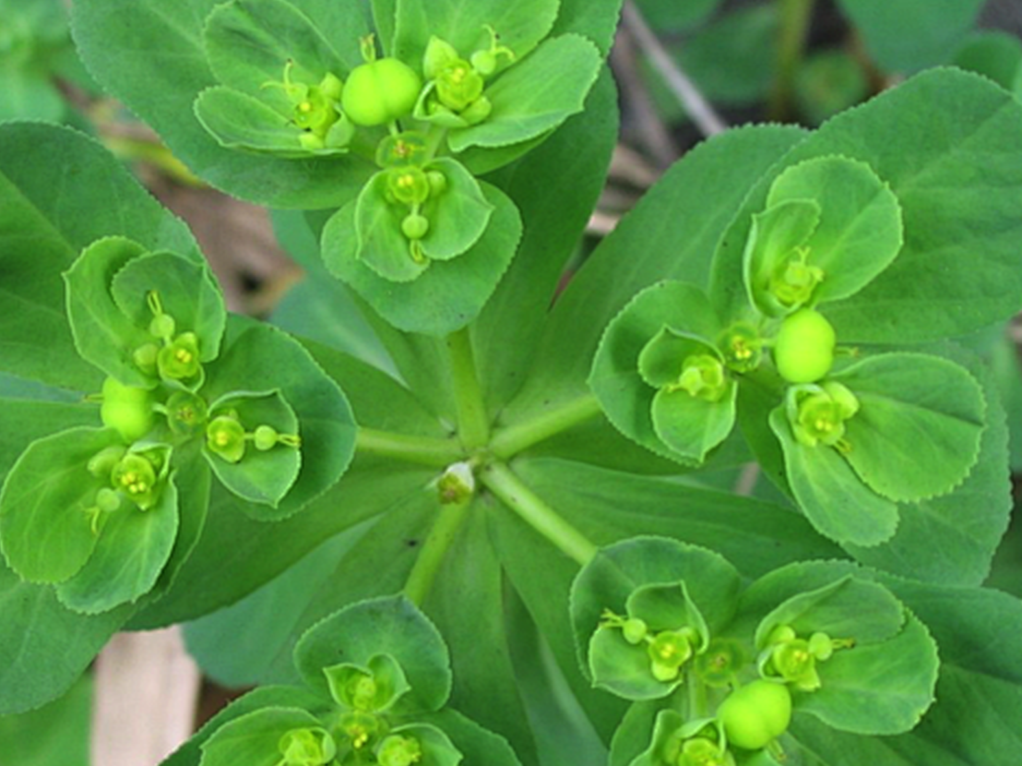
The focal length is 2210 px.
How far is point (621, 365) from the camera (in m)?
0.094
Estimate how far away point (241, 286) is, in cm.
17.3
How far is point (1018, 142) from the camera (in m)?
0.095
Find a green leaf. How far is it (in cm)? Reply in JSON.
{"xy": [175, 14], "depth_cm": 10.0}
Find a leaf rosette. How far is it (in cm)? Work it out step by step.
Location: (101, 422)
Edges: (27, 705), (114, 164)
Apparent size = √((114 - 27)² + (705 - 164)²) = 548 px
True size ≈ 2.4 cm
Distance = focal length · true size / apparent size = 2210 · 2.4 / 548 = 9.7 cm
